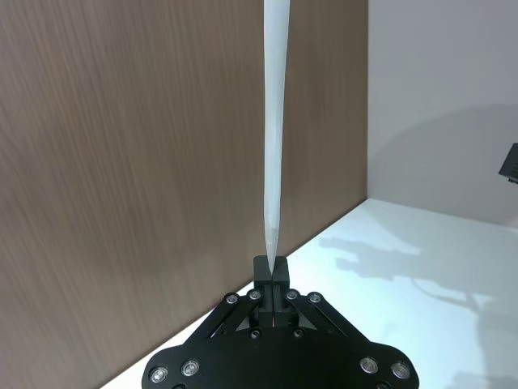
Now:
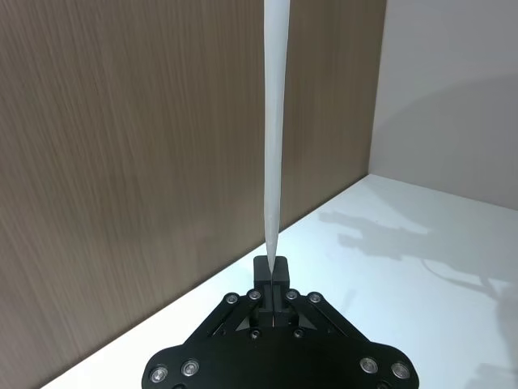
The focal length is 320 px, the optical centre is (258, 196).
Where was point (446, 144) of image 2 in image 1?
[434, 169]
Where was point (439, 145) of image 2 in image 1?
[428, 170]
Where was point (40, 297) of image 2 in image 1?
[79, 324]
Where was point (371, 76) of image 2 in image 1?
[360, 112]
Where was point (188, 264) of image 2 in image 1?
[201, 291]
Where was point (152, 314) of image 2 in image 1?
[170, 337]
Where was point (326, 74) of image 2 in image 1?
[316, 116]
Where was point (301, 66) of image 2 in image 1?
[291, 113]
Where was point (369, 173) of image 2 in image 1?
[368, 197]
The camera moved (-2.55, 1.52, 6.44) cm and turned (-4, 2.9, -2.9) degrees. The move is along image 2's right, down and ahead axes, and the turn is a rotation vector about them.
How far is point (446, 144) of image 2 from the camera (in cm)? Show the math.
Match in image 1: (434, 169)
Lens distortion: small
With the camera's turn undone = (434, 169) rotated by (4, -2.9, 2.9) degrees = (416, 156)
Parallax in x = 416 − 446 = -30 px
Pixels from centre = 416 − 258 = 158 px
Depth = (focal length × move right − pixels from centre × move ahead) ÷ parallax = (320 × (-2.55) − 158 × 6.44) ÷ (-30) = (-816 − 1017.52) ÷ (-30) = -1833.52 ÷ (-30) = 61.1 cm
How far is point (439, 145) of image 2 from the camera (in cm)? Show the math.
Match in image 1: (428, 170)
Lens distortion: small
With the camera's turn undone = (428, 170) rotated by (4, -2.9, 2.9) degrees = (410, 156)
Parallax in x = 410 − 439 = -29 px
Pixels from centre = 410 − 258 = 152 px
Depth = (focal length × move right − pixels from centre × move ahead) ÷ parallax = (320 × (-2.55) − 152 × 6.44) ÷ (-29) = (-816 − 978.88) ÷ (-29) = -1794.88 ÷ (-29) = 61.9 cm
